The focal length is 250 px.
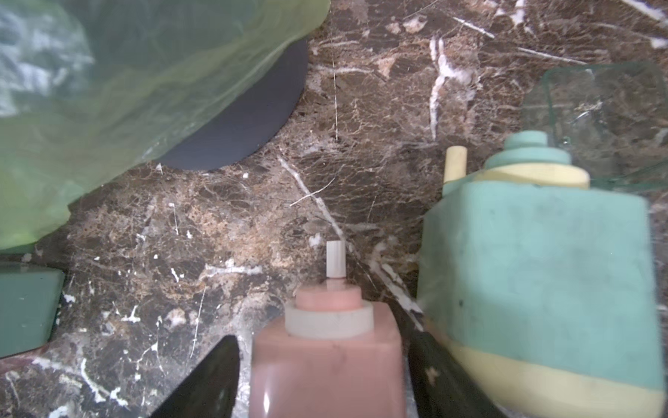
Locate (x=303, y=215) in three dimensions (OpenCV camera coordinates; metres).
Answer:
(-0.021, 0.004, 0.171)

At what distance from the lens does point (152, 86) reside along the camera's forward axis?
71 mm

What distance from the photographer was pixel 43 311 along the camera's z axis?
17.4 centimetres

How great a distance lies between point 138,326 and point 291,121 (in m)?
0.17

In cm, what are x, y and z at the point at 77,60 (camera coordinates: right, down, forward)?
(-6.2, -3.4, 5.8)

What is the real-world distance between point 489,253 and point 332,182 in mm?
108

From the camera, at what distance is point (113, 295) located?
18.1 cm

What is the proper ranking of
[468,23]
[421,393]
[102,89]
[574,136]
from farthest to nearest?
[468,23]
[574,136]
[421,393]
[102,89]

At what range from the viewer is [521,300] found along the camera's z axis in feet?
0.25

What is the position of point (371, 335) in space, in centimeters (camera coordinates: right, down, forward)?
(1.3, 4.0, 8.8)

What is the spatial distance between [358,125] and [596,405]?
0.16 meters

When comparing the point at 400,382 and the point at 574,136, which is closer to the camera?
the point at 400,382

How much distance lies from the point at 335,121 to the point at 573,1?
17.4 cm

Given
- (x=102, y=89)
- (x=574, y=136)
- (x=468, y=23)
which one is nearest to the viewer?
(x=102, y=89)

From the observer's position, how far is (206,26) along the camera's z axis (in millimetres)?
75

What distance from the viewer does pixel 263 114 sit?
0.515 feet

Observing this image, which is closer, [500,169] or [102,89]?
[102,89]

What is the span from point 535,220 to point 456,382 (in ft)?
0.17

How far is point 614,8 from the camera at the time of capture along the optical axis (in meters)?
0.17

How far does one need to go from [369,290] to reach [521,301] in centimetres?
9.1

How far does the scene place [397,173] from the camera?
167 mm

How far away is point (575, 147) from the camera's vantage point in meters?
0.15

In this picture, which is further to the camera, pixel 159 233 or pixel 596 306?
pixel 159 233
